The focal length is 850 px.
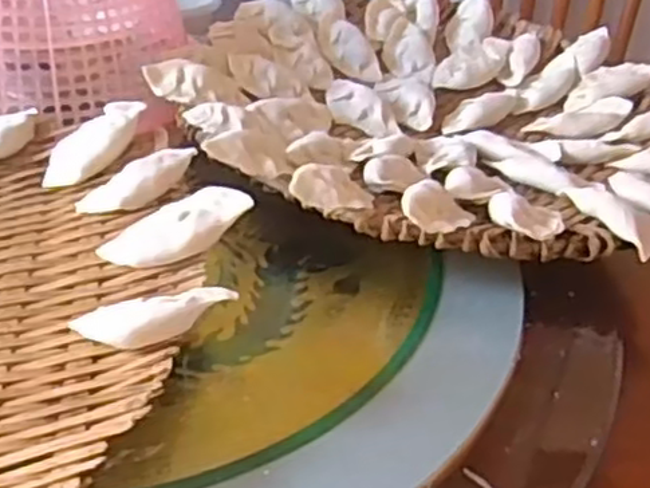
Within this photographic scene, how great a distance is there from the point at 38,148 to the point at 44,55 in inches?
2.98

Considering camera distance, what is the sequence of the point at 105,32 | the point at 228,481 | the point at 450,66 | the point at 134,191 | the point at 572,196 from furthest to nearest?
the point at 450,66
the point at 105,32
the point at 572,196
the point at 134,191
the point at 228,481

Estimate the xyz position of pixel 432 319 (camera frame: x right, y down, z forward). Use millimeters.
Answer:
(61, 43, 486)

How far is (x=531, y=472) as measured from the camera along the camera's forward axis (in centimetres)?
38.8

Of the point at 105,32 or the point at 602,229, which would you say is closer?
the point at 602,229

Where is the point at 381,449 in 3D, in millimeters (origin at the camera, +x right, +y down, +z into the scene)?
(26, 95, 396)

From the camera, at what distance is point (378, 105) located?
0.670 metres

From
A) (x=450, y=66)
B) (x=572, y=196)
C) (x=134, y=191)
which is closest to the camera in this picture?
(x=134, y=191)

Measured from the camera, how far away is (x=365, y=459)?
1.279 ft

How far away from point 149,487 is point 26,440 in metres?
0.055

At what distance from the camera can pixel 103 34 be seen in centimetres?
61.5

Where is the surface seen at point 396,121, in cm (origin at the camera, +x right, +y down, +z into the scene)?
(5.6, -9.7, 67.6)

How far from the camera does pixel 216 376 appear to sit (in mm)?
429

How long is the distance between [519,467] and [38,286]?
0.845 feet

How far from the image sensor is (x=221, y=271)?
1.654 feet

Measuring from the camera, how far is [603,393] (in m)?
0.440

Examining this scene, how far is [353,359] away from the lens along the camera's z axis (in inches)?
17.62

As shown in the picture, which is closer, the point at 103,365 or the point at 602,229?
the point at 103,365

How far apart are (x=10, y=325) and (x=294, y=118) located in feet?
0.936

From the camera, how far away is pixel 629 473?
1.509 feet

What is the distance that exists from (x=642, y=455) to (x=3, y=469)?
0.333m

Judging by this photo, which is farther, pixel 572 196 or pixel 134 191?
pixel 572 196

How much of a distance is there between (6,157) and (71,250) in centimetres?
12.0
